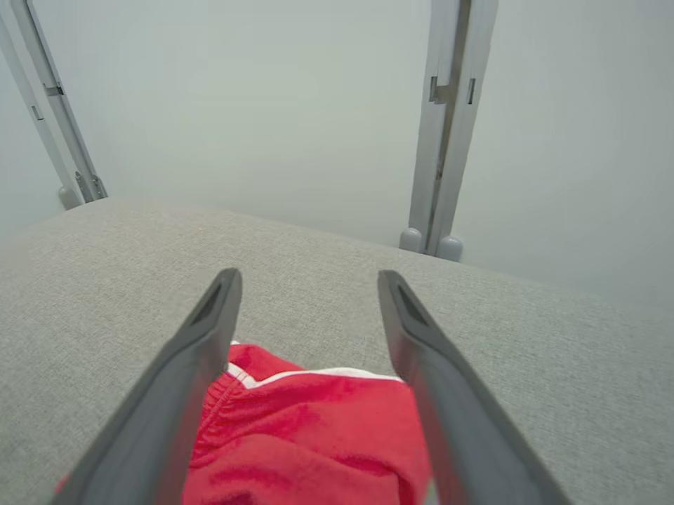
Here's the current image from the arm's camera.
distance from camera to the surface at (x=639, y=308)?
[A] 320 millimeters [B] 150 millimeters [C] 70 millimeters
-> [A] 320 millimeters
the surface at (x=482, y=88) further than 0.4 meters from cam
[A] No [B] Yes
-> [B] Yes
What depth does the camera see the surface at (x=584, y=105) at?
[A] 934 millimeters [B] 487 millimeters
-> [B] 487 millimeters
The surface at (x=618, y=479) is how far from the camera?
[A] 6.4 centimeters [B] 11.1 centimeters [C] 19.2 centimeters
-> [C] 19.2 centimeters
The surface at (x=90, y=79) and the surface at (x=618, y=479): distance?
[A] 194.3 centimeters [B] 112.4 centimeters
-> [B] 112.4 centimeters
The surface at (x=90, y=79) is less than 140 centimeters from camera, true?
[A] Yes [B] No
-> [A] Yes
